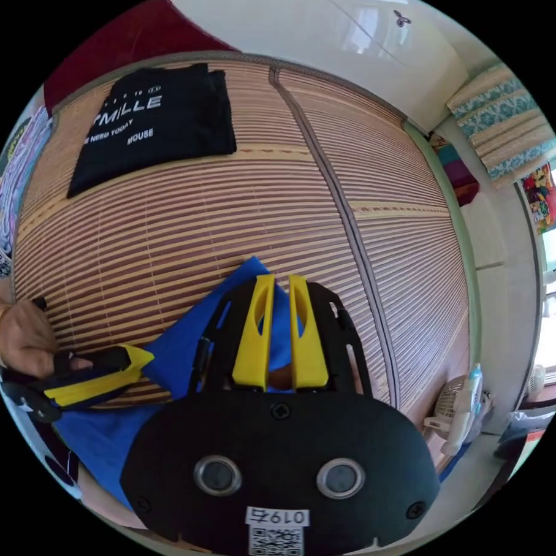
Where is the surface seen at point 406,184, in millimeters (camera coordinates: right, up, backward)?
(598, 439, -596)

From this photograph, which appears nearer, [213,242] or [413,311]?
[213,242]

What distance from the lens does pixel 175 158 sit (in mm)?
301

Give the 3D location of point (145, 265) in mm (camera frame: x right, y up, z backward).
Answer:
(-246, 23, -265)

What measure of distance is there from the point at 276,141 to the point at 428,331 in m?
0.843

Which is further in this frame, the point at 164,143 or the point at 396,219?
the point at 396,219

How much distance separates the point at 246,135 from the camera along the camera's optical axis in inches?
14.86

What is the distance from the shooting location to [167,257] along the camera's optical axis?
0.281 metres

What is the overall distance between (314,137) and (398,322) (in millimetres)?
648

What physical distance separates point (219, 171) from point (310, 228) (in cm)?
25.2

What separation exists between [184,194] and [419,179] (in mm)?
1132

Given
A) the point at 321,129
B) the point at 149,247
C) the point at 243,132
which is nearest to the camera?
the point at 149,247

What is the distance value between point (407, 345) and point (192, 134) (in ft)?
2.832

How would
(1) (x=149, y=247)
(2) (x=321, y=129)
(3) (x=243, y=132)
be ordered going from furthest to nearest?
(2) (x=321, y=129) → (3) (x=243, y=132) → (1) (x=149, y=247)

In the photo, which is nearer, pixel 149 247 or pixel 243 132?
pixel 149 247

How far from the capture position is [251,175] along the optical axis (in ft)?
1.192

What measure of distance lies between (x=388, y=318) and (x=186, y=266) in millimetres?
521

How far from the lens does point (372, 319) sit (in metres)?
0.405

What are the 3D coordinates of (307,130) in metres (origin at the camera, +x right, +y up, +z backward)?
(0.095, 0.496, -0.448)

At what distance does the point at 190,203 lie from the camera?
0.309 m

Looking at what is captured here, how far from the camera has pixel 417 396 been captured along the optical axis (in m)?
0.434

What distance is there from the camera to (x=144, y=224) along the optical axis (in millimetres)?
273

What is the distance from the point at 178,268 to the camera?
0.285m
